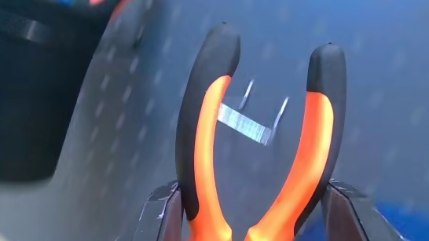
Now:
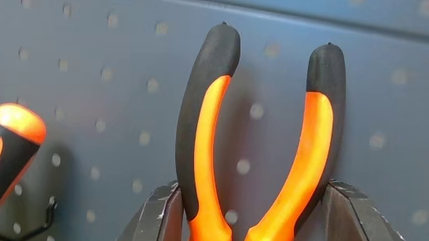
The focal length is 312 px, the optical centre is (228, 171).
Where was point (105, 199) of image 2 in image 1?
[176, 42]
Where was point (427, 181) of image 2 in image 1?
[403, 40]
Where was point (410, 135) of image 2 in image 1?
[399, 4]
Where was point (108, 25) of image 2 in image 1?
out of view
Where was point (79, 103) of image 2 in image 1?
out of view
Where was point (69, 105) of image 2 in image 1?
out of view
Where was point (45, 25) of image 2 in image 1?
out of view
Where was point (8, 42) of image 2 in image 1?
out of view
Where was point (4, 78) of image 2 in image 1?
out of view
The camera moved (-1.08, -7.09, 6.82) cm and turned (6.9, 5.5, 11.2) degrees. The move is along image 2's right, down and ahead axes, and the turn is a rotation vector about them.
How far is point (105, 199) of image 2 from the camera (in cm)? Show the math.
In image 1: (176, 42)
Lens distortion: small
Without the rotation = (176, 42) rotated by (-6.9, -5.5, -11.2) degrees = (127, 96)
Parallax in y = 96 - 199 = -103 px
Pixels from centre = 96 - 171 = -75 px
Depth = (focal length × move down - pixels from centre × move ahead) / parallax = (312 × (-7.09) - (-75) × 6.82) / (-103) = (-2212.08 - (-511.5)) / (-103) = -1700.58 / (-103) = 16.5 cm
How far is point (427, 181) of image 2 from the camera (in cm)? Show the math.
In image 1: (403, 40)
Lens distortion: small
Without the rotation = (403, 40) rotated by (-6.9, -5.5, -11.2) degrees = (337, 61)
Parallax in y = 61 - 181 = -120 px
Pixels from centre = 61 - 171 = -110 px
Depth = (focal length × move down - pixels from centre × move ahead) / parallax = (312 × (-7.09) - (-110) × 6.82) / (-120) = (-2212.08 - (-750.2)) / (-120) = -1461.88 / (-120) = 12.2 cm
